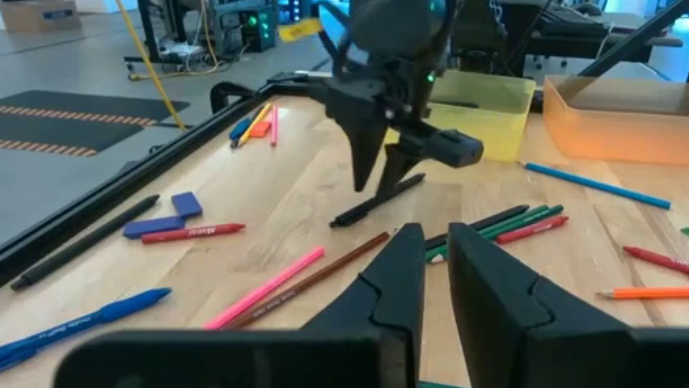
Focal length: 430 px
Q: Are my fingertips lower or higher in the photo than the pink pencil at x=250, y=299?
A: higher
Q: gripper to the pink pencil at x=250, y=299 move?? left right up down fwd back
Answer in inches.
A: left by 4.7 inches, down by 5.5 inches and forward by 6.5 inches
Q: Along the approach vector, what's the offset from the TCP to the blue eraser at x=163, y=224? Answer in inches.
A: approximately 10.1 inches
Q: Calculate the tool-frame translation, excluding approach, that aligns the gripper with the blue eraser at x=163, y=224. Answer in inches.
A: left by 9.1 inches and down by 5.0 inches
